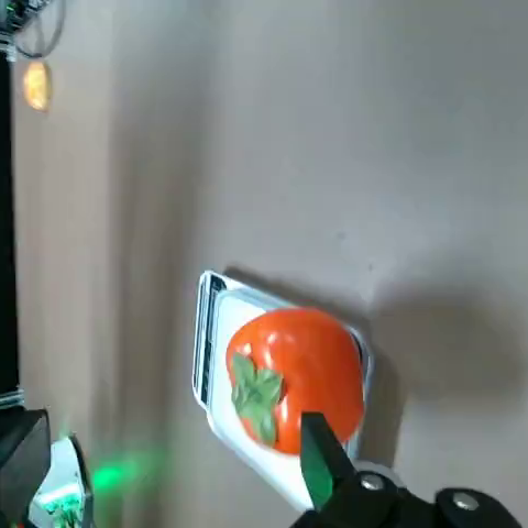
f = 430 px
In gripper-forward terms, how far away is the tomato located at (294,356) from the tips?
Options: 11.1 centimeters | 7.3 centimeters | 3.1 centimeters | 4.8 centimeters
7.3 centimeters
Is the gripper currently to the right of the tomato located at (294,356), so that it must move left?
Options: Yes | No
No
